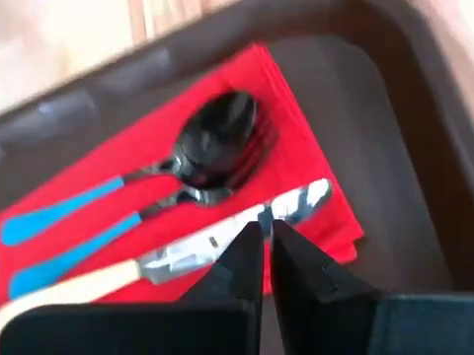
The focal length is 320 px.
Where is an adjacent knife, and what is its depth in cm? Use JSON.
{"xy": [193, 251], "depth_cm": 15.6}
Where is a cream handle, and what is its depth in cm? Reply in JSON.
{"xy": [83, 289], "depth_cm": 18.0}
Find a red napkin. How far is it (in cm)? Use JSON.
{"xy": [296, 166], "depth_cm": 15.2}
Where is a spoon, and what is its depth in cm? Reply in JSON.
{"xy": [214, 134], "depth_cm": 16.5}
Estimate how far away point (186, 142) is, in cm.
16.9
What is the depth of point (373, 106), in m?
0.153
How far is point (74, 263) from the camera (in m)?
0.193
